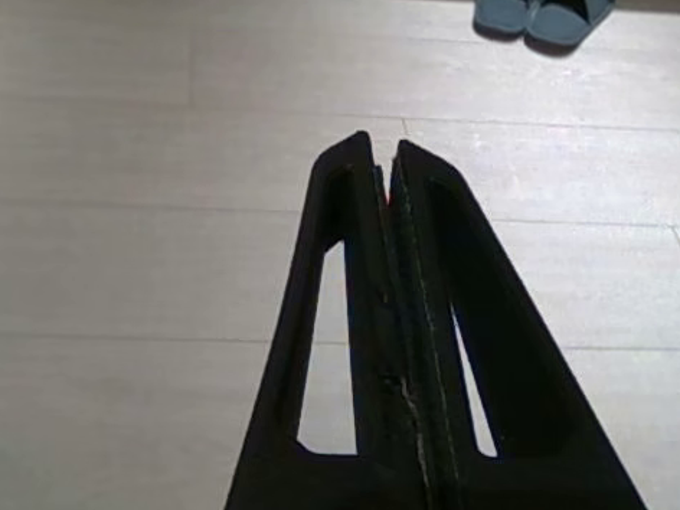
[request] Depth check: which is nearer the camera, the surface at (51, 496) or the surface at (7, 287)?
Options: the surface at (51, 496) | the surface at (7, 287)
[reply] the surface at (51, 496)
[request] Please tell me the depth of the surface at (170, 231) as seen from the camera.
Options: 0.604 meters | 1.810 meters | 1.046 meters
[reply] 1.046 meters
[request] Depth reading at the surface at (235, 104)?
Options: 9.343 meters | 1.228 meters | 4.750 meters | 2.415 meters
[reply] 1.228 meters
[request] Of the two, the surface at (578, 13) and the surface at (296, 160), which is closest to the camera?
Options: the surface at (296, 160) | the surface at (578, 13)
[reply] the surface at (296, 160)
